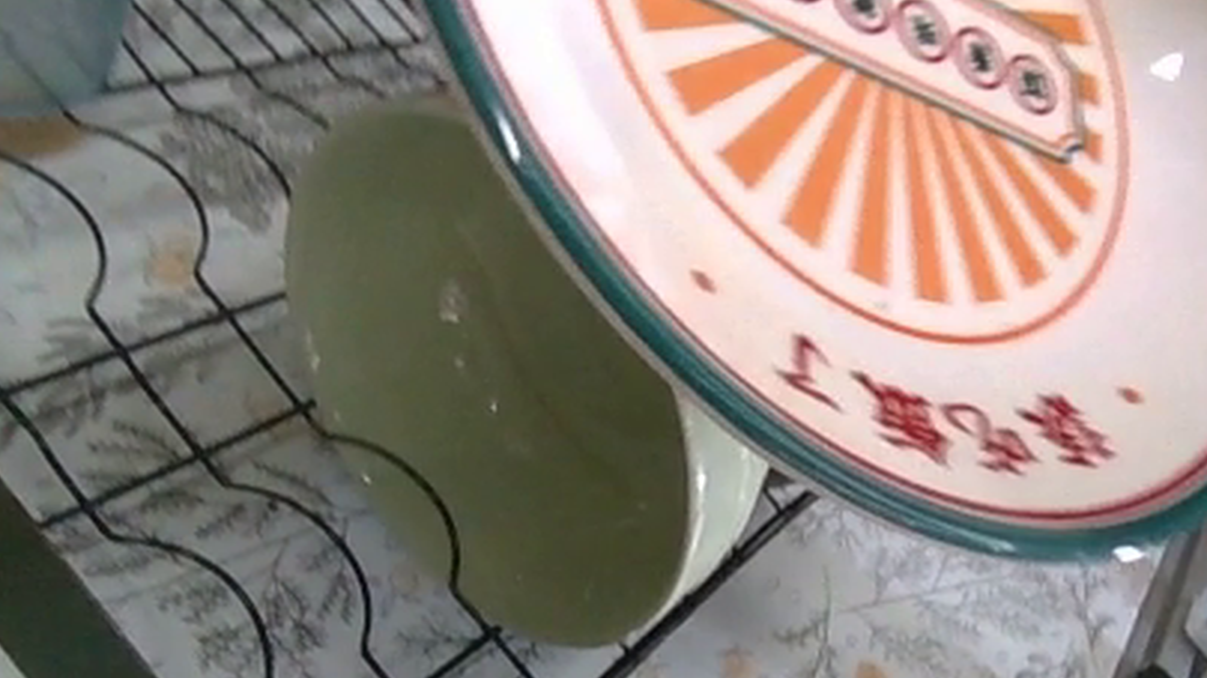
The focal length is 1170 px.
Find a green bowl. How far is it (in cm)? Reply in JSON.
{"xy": [488, 422], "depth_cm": 35.7}
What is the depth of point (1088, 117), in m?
0.230
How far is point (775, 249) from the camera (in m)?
0.170
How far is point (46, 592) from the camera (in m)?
0.240
